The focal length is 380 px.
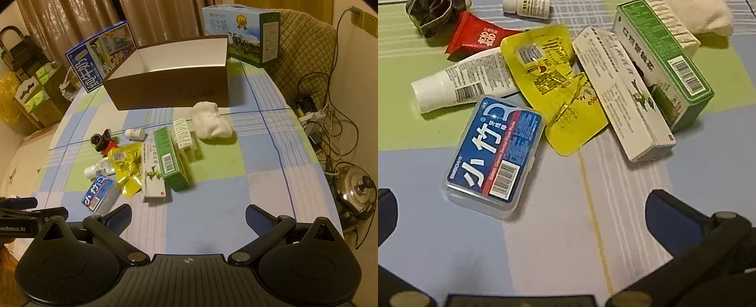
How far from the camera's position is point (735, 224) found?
0.10m

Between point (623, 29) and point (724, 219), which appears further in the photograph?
point (623, 29)

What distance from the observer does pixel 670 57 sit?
1.010 ft

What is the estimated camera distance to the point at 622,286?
286 mm

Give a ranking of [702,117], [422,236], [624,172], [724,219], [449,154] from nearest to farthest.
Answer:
[724,219]
[422,236]
[449,154]
[624,172]
[702,117]

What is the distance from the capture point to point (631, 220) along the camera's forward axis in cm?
30.8

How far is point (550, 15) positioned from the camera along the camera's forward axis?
38.0 cm

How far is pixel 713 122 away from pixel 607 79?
0.13 m

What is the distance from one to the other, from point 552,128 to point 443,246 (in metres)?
0.13

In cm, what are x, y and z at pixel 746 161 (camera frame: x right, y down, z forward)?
(18.1, 1.3, 35.4)

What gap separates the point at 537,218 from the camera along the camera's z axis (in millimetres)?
293

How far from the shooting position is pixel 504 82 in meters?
0.32

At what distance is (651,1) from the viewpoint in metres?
0.36

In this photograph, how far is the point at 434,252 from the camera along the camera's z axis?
26.6 cm

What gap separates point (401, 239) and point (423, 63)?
163mm

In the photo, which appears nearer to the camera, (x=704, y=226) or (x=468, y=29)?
(x=704, y=226)

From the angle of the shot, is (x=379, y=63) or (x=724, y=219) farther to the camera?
(x=379, y=63)

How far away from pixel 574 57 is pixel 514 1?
0.274 feet

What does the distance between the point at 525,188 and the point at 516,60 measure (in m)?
0.10

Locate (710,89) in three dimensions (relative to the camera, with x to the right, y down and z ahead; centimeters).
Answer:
(12.1, -5.0, 29.9)

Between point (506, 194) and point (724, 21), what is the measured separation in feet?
0.96

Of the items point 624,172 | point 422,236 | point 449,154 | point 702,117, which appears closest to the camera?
point 422,236

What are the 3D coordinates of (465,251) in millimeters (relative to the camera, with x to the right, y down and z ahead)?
(-74, 75, 271)
